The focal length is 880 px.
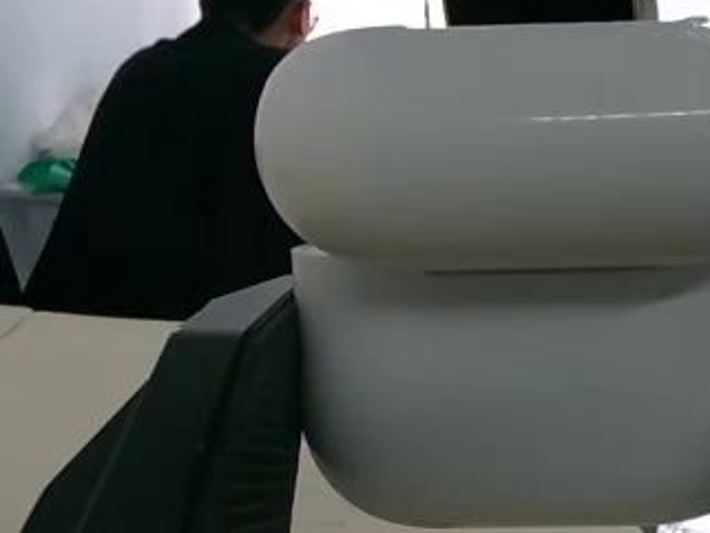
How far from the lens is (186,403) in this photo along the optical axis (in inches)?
2.89

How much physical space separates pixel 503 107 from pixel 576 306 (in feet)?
0.07

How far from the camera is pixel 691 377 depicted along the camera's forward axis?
82mm

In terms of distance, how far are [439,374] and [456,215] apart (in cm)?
1.7

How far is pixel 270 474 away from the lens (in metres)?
0.08

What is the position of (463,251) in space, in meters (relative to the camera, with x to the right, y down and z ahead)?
(0.010, -0.001, 0.079)

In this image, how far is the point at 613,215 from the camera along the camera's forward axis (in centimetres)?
7.5

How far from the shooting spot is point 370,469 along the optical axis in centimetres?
8.9

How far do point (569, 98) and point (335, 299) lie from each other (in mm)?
30

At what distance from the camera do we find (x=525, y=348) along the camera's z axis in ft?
0.28

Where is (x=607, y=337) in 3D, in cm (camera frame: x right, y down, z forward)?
(2.4, 0.7, 8.2)

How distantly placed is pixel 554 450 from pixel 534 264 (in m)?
0.02

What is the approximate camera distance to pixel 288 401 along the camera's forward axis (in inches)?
3.57

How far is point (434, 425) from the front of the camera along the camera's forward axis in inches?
3.40

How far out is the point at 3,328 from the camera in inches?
28.97

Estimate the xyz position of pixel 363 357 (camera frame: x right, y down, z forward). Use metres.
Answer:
(0.001, 0.009, 0.088)

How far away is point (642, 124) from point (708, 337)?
2.3 centimetres
